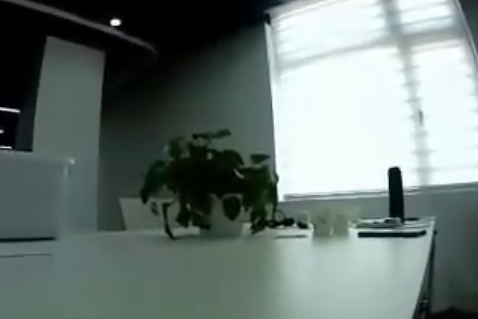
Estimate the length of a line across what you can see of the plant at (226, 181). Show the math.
Physical size ≈ 39.2 cm
Opposite edges: (142, 186), (275, 179)
Size in the image = √((275 - 142)² + (186 - 179)²) = 133 px
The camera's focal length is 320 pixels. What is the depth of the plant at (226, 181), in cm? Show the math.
Distance = focal length × physical size / size in the image = 320 × 39.2 / 133 = 94.3 cm
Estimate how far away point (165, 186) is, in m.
0.967
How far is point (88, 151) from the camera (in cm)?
305.6
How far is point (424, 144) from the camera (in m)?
1.814
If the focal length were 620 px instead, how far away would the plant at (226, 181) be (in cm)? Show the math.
Distance = focal length × physical size / size in the image = 620 × 39.2 / 133 = 182.7 cm
